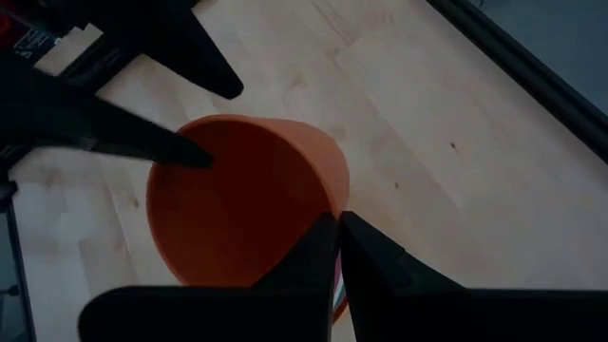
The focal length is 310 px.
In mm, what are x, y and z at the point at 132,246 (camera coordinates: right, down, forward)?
(-244, 105, 436)

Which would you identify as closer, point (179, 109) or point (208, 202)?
point (208, 202)

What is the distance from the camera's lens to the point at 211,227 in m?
0.148

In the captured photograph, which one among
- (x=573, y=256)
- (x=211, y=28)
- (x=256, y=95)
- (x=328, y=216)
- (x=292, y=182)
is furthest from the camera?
(x=211, y=28)

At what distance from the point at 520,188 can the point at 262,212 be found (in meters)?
0.264

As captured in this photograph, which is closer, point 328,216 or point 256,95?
point 328,216

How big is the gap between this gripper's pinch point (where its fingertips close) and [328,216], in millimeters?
9

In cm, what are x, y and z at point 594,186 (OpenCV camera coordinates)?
(26.2, 1.3, 28.0)

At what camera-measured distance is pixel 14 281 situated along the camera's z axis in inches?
19.63

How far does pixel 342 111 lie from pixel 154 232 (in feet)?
0.964

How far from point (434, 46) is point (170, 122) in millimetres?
374

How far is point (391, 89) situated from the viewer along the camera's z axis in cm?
36.4

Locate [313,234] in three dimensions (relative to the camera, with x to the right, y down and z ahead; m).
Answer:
(0.002, 0.017, 0.086)

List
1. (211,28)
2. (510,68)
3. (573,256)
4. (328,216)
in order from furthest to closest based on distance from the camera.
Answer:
(211,28)
(510,68)
(573,256)
(328,216)

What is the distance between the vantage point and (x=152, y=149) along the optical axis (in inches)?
4.27

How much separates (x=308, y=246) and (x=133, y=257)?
43.8cm

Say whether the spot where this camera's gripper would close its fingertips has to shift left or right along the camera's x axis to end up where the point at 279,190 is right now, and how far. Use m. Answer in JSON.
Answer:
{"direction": "left", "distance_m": 0.025}

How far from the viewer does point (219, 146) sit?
14.4 centimetres

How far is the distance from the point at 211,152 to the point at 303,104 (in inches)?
10.69

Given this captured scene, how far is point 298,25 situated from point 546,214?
1.199 feet

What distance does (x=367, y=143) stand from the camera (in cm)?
36.0

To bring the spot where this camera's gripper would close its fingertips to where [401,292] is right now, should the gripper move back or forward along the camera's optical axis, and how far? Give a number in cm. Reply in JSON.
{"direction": "back", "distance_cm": 5.2}

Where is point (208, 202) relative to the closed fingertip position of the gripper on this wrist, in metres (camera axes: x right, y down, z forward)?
(-0.057, -0.004, 0.041)

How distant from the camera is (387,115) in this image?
0.359 metres

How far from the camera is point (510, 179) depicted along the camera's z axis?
303mm

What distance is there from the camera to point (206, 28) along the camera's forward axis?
0.488 meters
